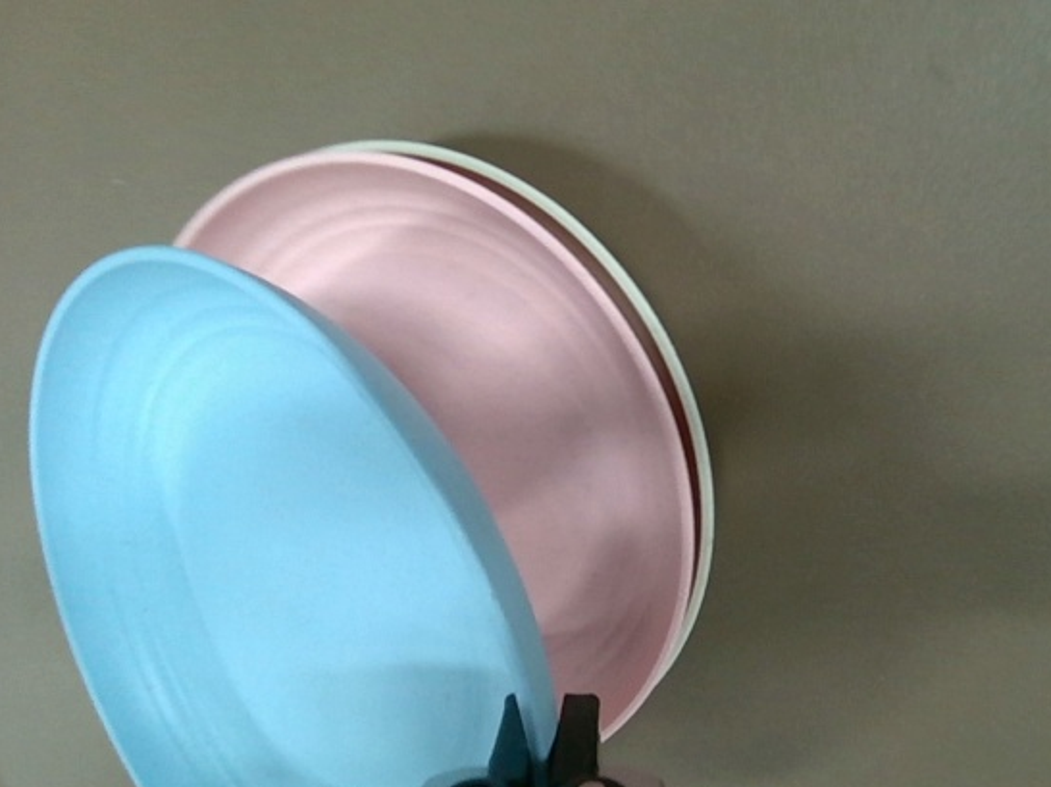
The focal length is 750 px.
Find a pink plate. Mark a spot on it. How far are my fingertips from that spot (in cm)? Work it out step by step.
Where the fingertips would meet: pixel (552, 735), depth ≈ 16.4 cm
Pink plate: pixel (559, 443), depth ≈ 22.7 cm
Forward = object depth - fingertip depth = 22.7 - 16.4 = 6.3 cm
Right of the fingertips ≈ -0.2 cm
Down from the fingertips ≈ -6.6 cm
Straight-line distance = sqrt(forward^2 + right^2 + down^2) = sqrt(6.3^2 + (-0.2)^2 + (-6.6)^2) = 9.1 cm
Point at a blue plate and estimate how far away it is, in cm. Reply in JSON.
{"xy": [270, 558], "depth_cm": 21.5}
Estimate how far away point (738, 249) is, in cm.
20.3
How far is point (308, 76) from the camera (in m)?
0.238
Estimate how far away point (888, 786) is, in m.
0.234
